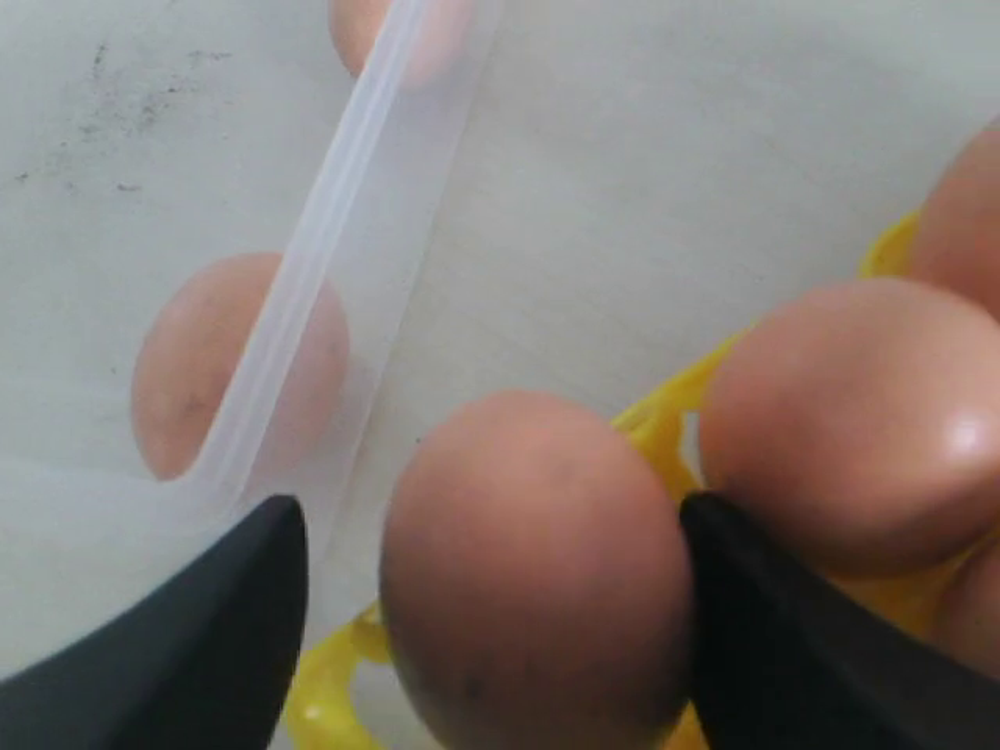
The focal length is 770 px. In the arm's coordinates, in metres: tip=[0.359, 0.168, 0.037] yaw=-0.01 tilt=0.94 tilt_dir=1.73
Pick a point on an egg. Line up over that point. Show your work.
Egg: pixel (532, 564)
Going straight down, the gripper lands at: (494, 545)
Error right in the picture ≈ 0.010 m
Error up in the picture ≈ -0.011 m
Picture right, in the arm's axes = (cos(yaw), sin(yaw)) = (cos(-0.01), sin(-0.01)) = (1.000, -0.010)
Picture up, in the arm's axes = (-sin(yaw), cos(yaw)) = (0.010, 1.000)
Move = error right * picture right + error up * picture up = 0.010 * (1.000, -0.010) + (-0.011) * (0.010, 1.000) = (0.010, -0.011) m
Target = tip + move = (0.359, 0.168) + (0.010, -0.011) = (0.369, 0.157) m
Distance to move = sqrt(0.010^2 + (-0.011)^2) = 0.015 m
Lined up already (within 0.02 m)? 0.015 < 0.02, so yes
